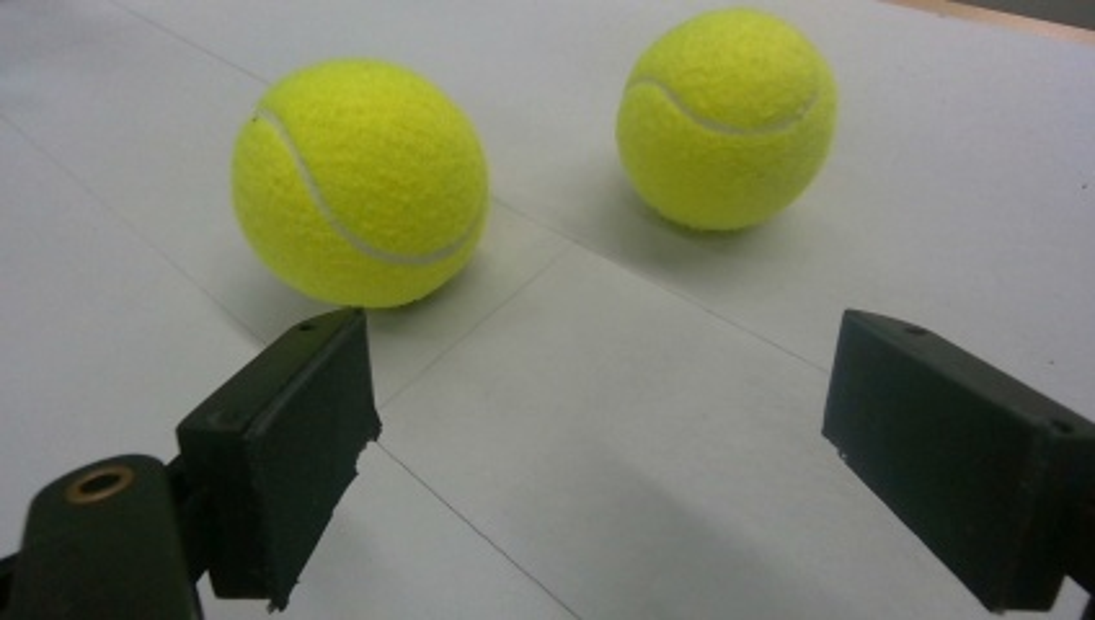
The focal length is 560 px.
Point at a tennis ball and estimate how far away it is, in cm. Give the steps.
Position in the image: (360, 164)
Endpoints: (233, 183), (486, 183)
Span in pixels = 486 − 233 = 253 px
Physical span ≈ 6.1 cm
Distance from the camera = focal length × physical span / span in pixels = 560 × 6.1 / 253 = 13.5 cm
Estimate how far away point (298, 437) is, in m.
0.071
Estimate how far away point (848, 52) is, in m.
0.294
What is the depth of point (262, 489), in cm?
6.3
